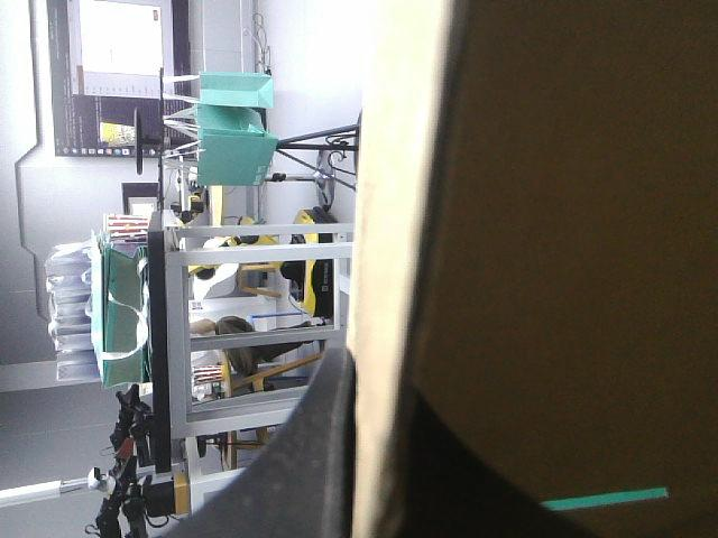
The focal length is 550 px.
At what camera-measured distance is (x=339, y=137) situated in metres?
3.38

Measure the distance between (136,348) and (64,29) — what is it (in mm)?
4061

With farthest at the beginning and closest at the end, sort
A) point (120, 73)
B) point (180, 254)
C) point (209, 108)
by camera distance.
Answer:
point (120, 73) > point (209, 108) > point (180, 254)

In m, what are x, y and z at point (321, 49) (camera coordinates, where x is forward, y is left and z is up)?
(3.870, 0.231, 1.336)

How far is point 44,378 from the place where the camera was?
4782mm

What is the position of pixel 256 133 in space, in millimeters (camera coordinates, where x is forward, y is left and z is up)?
(2735, 484, 532)

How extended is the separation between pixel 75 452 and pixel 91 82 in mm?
3077

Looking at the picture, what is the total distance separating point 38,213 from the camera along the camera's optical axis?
4874mm

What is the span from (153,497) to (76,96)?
400.1cm

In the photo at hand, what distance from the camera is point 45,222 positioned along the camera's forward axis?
192.72 inches

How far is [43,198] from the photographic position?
4874mm

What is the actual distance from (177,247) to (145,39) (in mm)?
3875

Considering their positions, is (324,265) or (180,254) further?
(324,265)

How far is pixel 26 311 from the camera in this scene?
16.058 feet

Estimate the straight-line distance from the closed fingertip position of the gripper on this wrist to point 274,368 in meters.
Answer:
4.23

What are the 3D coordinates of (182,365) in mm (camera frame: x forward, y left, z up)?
(1905, 589, -426)

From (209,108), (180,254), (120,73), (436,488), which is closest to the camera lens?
(436,488)

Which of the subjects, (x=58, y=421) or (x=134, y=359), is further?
(x=58, y=421)

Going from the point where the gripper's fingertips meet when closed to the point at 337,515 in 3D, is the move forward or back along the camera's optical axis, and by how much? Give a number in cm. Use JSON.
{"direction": "back", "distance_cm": 5.7}

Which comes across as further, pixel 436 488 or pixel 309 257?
pixel 309 257

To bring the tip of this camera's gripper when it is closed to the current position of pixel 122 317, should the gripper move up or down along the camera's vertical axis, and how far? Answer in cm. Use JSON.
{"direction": "down", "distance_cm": 22.8}

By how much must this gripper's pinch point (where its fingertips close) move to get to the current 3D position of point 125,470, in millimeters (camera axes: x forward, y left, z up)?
(1870, 816, -782)

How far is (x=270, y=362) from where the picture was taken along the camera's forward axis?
4.25 m

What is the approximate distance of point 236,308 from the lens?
5.50 metres

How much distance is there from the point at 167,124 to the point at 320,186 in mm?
1349

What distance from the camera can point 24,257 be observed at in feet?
15.94

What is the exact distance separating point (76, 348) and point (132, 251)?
535mm
